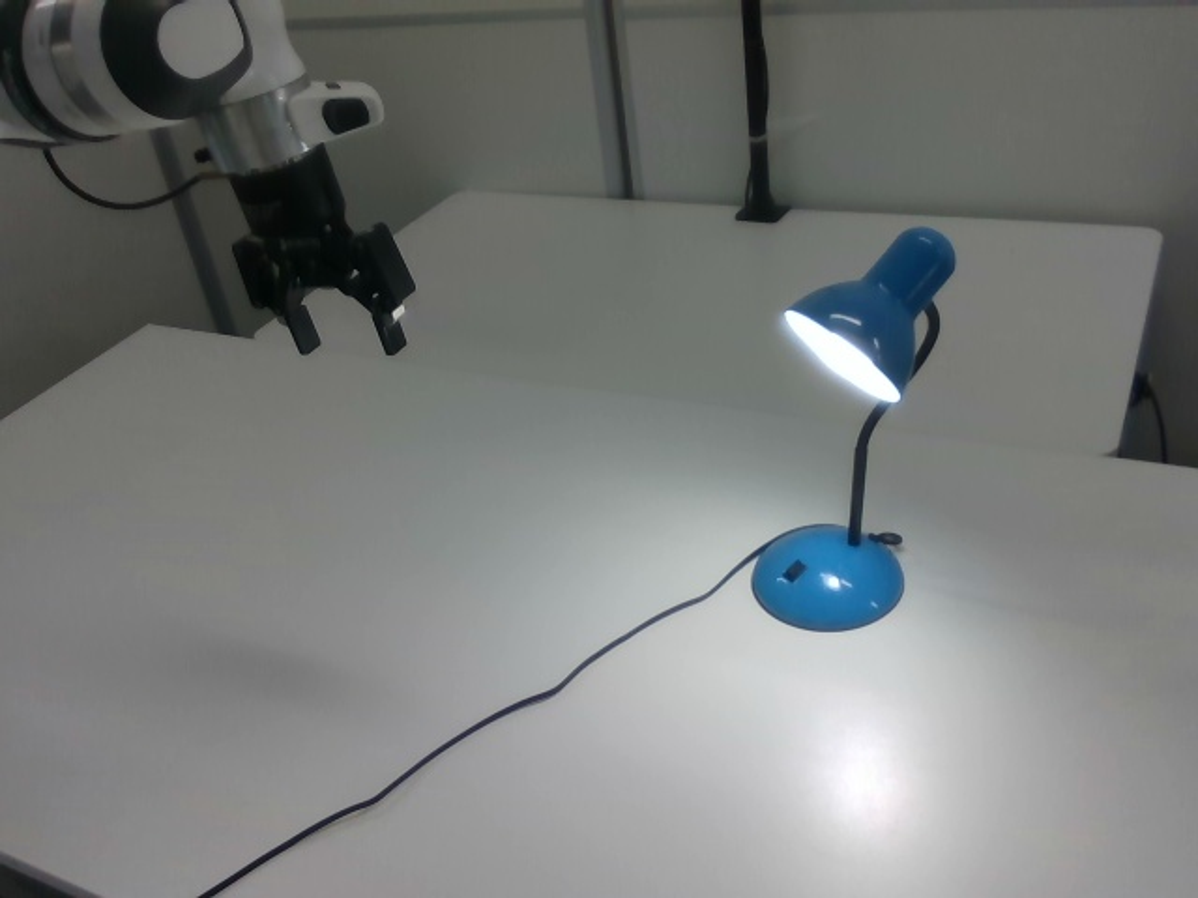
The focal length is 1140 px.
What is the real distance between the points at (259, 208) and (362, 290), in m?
0.096
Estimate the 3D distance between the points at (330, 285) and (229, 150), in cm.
12.8
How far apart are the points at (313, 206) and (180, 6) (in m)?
0.176
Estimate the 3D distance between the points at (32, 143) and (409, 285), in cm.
27.3
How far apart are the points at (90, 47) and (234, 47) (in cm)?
9.0
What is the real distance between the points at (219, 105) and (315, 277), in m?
0.149
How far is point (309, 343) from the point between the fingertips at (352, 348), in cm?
4.3
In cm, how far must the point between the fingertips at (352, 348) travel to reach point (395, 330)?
5.9
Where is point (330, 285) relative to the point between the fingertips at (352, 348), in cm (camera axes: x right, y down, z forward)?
-0.7, -4.6, -4.7
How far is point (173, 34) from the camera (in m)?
0.698
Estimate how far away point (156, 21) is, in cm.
68.9
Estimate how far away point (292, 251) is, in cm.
88.4
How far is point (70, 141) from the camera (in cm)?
77.1
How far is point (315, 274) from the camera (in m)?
0.887
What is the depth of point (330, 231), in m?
0.857
